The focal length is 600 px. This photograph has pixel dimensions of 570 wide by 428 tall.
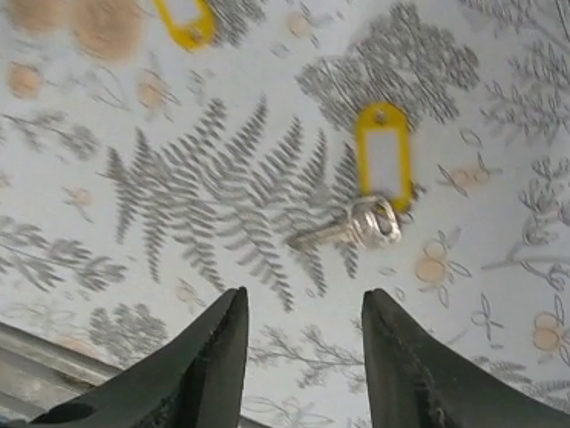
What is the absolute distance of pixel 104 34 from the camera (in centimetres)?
29.1

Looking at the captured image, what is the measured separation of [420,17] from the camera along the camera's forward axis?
0.244 meters

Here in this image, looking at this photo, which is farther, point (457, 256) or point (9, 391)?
point (9, 391)

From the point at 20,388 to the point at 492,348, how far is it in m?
0.271

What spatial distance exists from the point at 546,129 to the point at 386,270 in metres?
0.090

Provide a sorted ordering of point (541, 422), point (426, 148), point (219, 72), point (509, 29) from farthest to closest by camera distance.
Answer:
point (219, 72) > point (426, 148) > point (509, 29) > point (541, 422)

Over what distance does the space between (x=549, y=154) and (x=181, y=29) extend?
0.555 feet

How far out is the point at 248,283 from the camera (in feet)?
0.967

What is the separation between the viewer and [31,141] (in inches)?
12.49

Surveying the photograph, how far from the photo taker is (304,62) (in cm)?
26.3

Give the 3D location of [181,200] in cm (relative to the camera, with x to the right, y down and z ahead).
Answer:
(-5.0, -0.7, 29.7)

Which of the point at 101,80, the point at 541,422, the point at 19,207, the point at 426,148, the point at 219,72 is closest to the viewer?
the point at 541,422

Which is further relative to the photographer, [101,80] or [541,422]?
[101,80]

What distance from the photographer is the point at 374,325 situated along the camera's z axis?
0.121 metres

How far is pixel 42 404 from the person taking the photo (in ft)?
1.166

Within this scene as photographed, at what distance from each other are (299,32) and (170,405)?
211mm

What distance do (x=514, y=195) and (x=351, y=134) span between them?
0.074 metres

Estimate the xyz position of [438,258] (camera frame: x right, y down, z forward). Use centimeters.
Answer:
(6.8, 2.0, 26.2)

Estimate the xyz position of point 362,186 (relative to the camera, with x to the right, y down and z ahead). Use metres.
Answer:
(0.035, -0.012, 0.266)

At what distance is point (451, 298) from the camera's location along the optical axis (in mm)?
265

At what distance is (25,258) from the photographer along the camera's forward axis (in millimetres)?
336

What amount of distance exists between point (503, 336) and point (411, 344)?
178mm

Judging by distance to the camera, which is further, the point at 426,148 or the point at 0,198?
the point at 0,198
